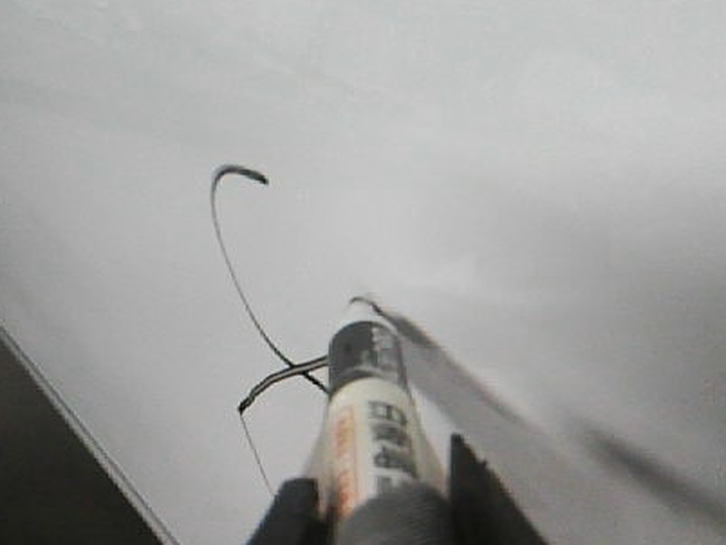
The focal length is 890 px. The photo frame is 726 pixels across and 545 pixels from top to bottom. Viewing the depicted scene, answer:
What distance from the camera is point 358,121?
0.179 metres

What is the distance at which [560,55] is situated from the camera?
0.130 meters

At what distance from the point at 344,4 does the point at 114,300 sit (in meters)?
0.237

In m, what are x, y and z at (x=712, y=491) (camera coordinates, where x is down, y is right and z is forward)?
(0.036, 0.057, 0.143)

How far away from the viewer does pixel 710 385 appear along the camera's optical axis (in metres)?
0.134

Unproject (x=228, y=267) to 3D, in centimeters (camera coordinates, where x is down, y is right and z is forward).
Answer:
(-0.1, -4.0, 26.4)

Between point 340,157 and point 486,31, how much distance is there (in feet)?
0.183

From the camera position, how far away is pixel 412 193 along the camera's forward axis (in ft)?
0.571

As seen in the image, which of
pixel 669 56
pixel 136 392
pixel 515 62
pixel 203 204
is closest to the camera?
pixel 669 56

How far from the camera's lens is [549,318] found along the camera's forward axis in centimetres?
15.7

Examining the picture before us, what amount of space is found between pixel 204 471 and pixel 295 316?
16.5cm

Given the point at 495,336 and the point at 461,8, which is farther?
the point at 495,336

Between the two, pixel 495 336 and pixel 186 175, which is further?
pixel 186 175

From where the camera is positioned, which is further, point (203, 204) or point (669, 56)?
point (203, 204)

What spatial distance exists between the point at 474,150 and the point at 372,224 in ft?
0.137

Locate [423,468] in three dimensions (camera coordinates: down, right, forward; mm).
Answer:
(25, 8, 111)

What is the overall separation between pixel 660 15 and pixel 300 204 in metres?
0.112

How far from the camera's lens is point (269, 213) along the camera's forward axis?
0.741 feet

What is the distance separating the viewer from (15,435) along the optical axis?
103.3 centimetres

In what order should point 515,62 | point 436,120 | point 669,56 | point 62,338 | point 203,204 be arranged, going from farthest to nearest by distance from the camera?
1. point 62,338
2. point 203,204
3. point 436,120
4. point 515,62
5. point 669,56

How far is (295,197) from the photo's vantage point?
212 mm

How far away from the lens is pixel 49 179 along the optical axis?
0.369m

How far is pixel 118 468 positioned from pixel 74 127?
0.274 meters
